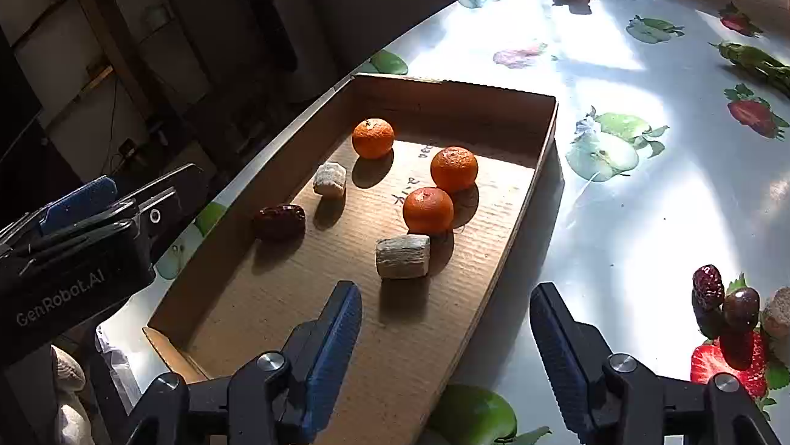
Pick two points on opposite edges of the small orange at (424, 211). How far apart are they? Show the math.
Physical span ≈ 3.2 cm
Edges: (403, 211), (453, 211)
Apparent span = 453 − 403 = 50 px
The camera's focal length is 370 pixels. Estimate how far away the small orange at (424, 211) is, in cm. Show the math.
Depth = focal length × physical span ÷ apparent span = 370 × 3.2 ÷ 50 = 23.7 cm
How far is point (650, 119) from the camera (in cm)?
28.7
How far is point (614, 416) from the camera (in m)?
0.064
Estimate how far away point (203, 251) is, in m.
0.239
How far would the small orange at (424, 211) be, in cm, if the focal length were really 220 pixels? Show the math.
Depth = focal length × physical span ÷ apparent span = 220 × 3.2 ÷ 50 = 14.1 cm
